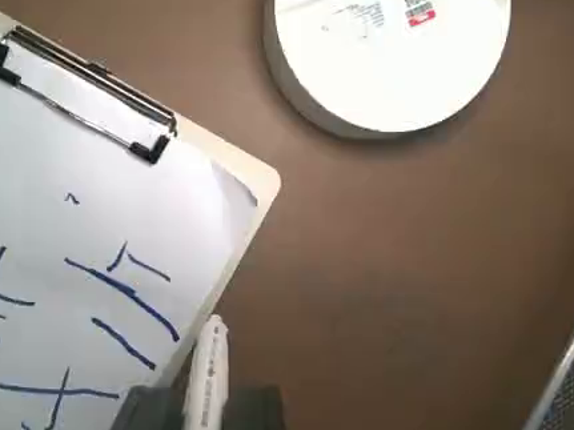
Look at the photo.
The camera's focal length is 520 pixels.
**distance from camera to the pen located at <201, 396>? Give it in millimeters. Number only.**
140

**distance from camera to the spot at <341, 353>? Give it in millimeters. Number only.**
295

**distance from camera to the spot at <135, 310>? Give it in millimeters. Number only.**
270

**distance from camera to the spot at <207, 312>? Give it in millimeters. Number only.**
278

